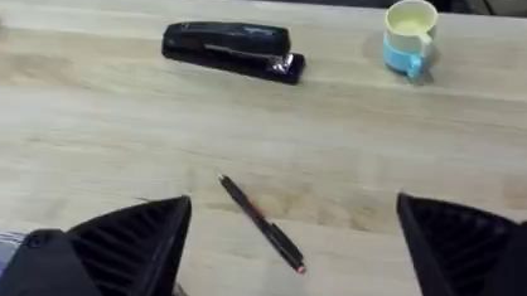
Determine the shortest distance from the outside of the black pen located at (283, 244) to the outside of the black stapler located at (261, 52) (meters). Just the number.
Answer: 0.137
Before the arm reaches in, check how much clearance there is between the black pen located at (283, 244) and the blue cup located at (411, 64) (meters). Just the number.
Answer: 0.225
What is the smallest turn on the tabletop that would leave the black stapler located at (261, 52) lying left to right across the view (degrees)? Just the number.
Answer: 18
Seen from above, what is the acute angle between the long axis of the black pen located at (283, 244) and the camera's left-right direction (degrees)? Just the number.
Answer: 49
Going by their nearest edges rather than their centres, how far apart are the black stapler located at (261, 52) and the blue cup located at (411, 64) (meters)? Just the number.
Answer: 0.095
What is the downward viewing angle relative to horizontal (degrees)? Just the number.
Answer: 57
